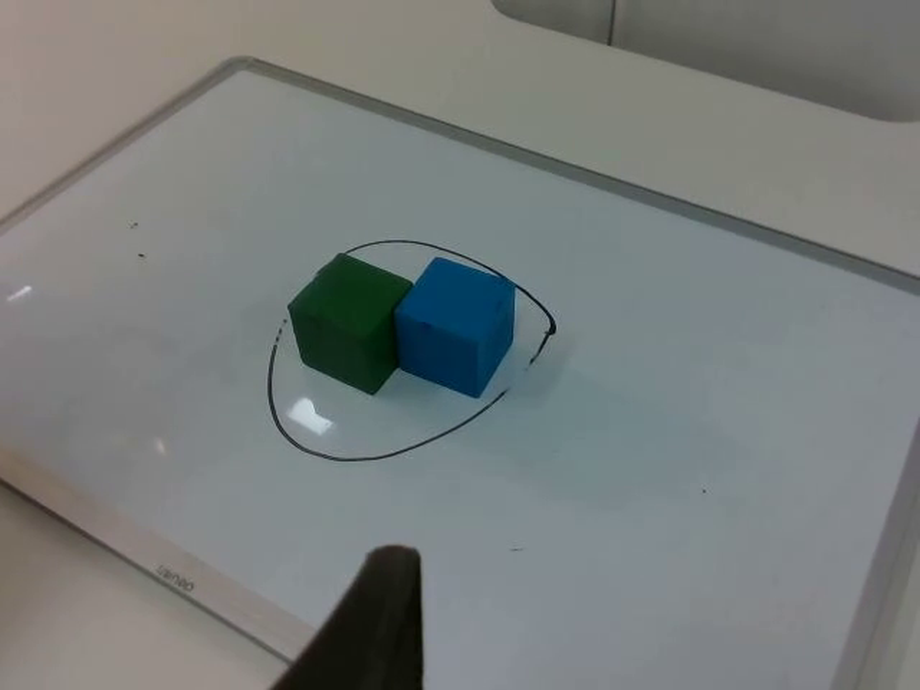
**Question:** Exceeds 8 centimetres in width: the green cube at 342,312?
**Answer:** no

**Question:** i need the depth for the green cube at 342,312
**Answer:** Approximately 46.1 centimetres.

